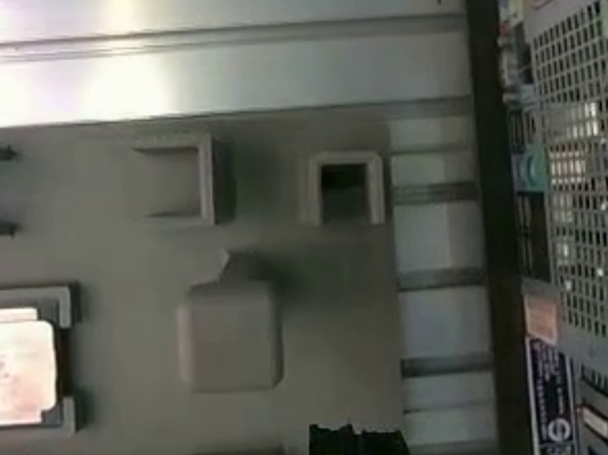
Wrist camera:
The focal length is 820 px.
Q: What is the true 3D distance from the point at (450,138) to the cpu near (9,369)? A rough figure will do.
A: 0.22 metres
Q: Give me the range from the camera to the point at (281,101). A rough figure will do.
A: 0.37 metres
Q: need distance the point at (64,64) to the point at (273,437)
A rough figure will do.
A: 0.19 metres
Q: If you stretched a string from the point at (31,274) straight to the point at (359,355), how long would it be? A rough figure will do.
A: 0.15 metres
